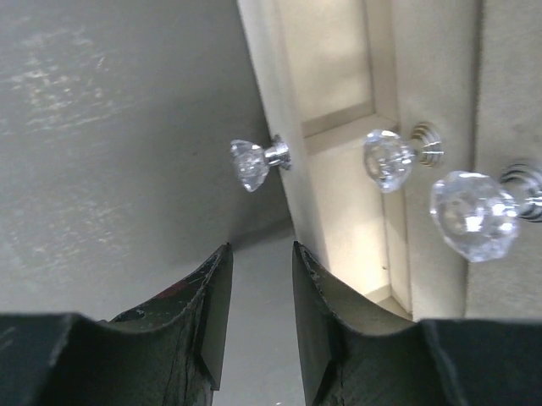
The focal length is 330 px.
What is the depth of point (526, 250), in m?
0.074
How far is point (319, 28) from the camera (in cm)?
11.5
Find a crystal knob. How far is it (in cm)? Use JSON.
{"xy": [252, 161], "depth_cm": 12.2}
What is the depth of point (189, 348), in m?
0.064
